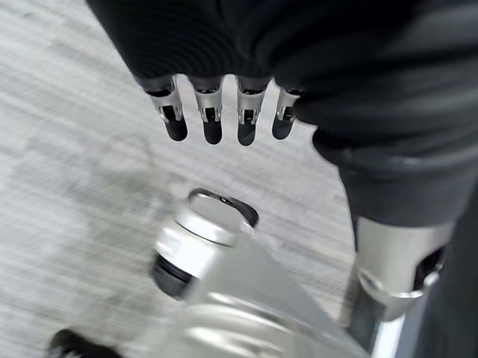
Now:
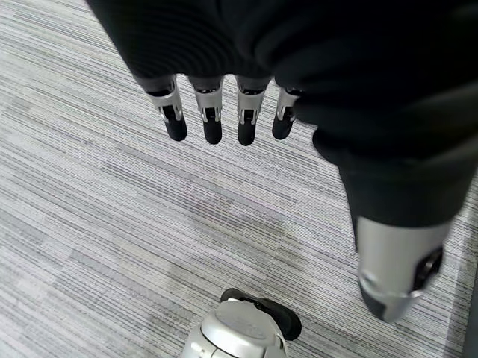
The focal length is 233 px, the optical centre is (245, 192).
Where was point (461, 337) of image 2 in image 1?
hidden
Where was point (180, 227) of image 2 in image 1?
[143, 114]
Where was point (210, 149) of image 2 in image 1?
hidden
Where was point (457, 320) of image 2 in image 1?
hidden
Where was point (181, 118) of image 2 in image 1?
on the gripper
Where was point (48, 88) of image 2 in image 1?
out of view
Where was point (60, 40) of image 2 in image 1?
out of view
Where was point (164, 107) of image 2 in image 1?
on the gripper
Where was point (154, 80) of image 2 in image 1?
on the gripper
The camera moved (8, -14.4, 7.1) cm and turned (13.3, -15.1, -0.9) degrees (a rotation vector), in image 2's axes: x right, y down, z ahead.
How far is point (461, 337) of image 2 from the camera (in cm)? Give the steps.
Match in image 1: hidden, so can't triangulate
Estimated depth ≈ 53.0 cm
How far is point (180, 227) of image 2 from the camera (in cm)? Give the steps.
Match in image 1: (143, 114)
Lens distortion: small
Corrected for the turn = (143, 114) rotated by (-13.3, 15.1, 0.9) degrees = (214, 173)
Shift in y = 173 - 227 = -54 px
Pixels from centre = 173 - 192 = -19 px
Depth = (focal length * move down - pixels from centre * move ahead) / shift = (233 * (-14.4) - (-19) * 7.1) / (-54) = (-3355.2 - (-134.9)) / (-54) = -3220.3 / (-54) = 59.6 cm
